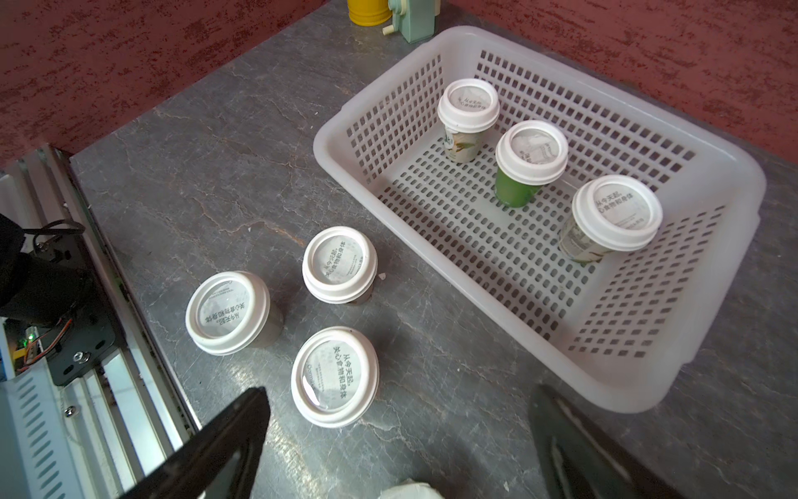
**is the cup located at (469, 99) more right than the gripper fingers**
yep

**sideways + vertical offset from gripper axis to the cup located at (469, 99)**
right by 8.8 cm, up by 8.3 cm

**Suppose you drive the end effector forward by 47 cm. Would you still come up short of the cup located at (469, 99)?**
nope

